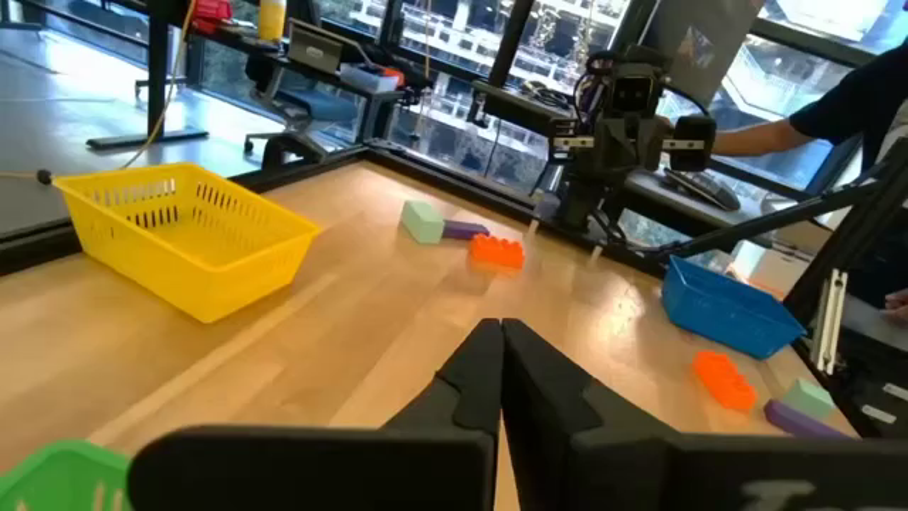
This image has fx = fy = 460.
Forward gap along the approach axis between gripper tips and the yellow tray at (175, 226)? 12.1 inches
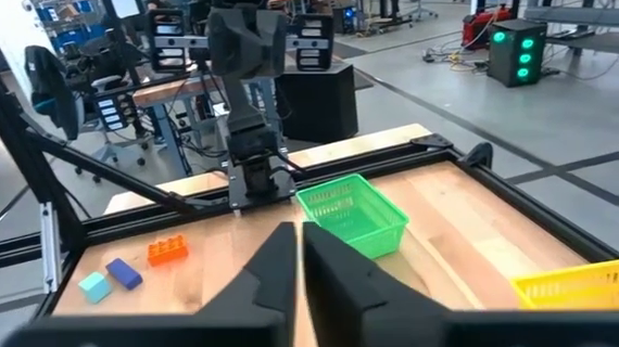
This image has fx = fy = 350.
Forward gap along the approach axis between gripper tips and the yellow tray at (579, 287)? 7.4 inches
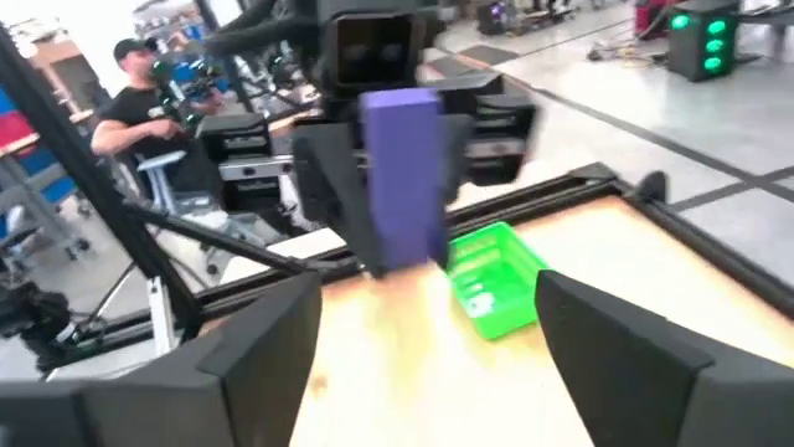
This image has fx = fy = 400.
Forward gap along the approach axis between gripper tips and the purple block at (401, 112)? 2.0 inches
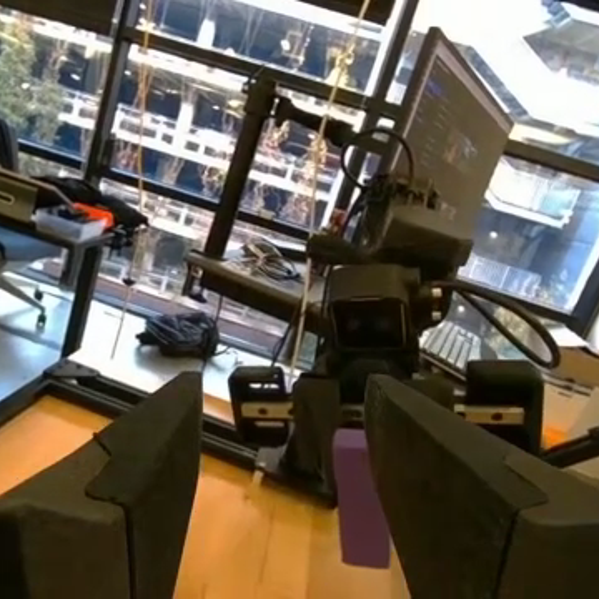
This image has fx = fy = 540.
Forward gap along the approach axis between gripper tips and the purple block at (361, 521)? 5.1 inches
